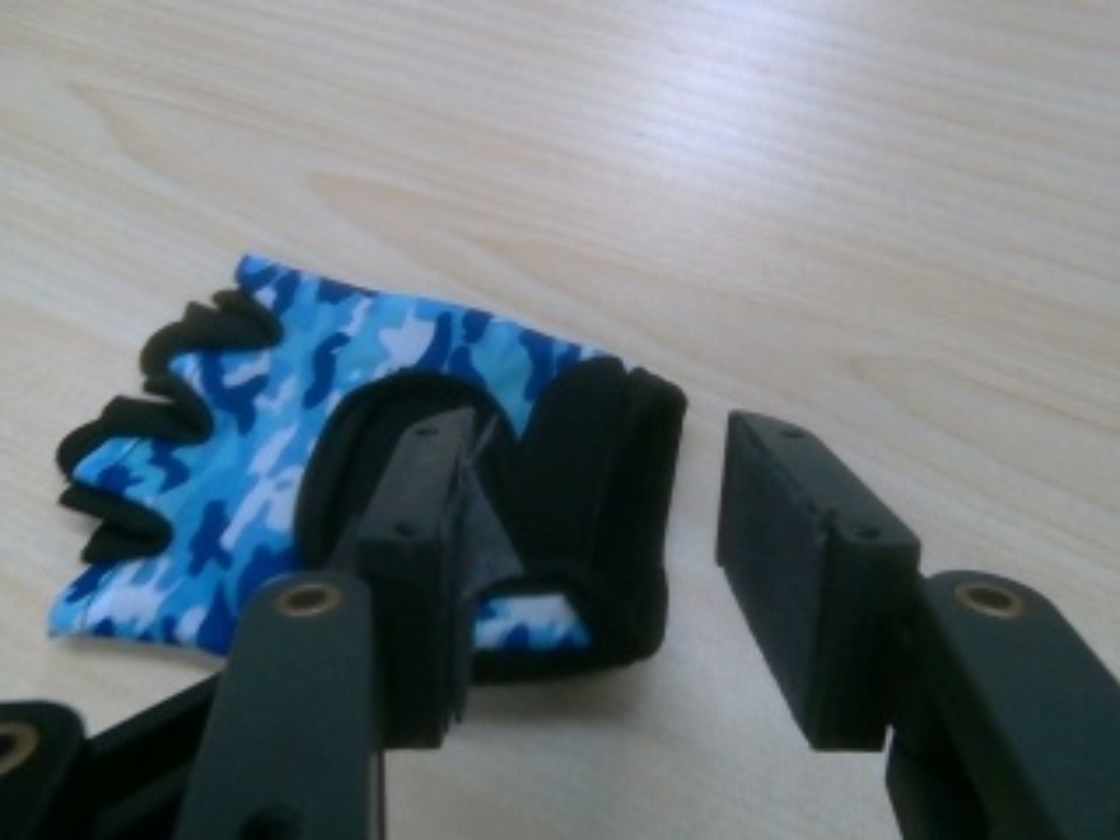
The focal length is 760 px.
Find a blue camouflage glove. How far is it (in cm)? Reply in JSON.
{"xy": [225, 470], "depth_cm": 15.6}
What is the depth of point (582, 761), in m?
0.137
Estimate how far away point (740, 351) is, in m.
0.180
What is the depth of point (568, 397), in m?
0.155
